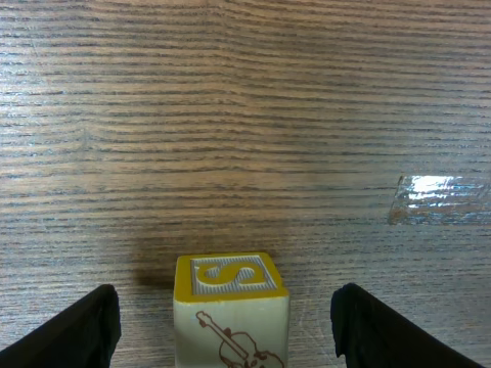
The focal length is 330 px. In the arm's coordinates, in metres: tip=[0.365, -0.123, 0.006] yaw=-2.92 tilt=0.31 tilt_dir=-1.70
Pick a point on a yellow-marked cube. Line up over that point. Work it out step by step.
Yellow-marked cube: at (232, 297)
Going straight down, the gripper lands at: (228, 302)
Offset right in the image ≈ -0.001 m
Offset up in the image ≈ 0.006 m
Image right, in the arm's axes = (cos(yaw), sin(yaw)) = (cos(-2.92), sin(-2.92)) = (-0.976, -0.220)
Image up, in the arm's axes = (-sin(yaw), cos(yaw)) = (0.220, -0.976)
Move = offset right * image right + offset up * image up = -0.001 * (-0.976, -0.220) + 0.006 * (0.220, -0.976) = (0.002, -0.006) m
New position = tip + move = (0.365, -0.123) + (0.002, -0.006) = (0.367, -0.129) m
Distance to move = sqrt(0.002^2 + (-0.006)^2) = 0.006 m
Lined up before the move (within 0.02 m)? 0.006 < 0.02, so yes
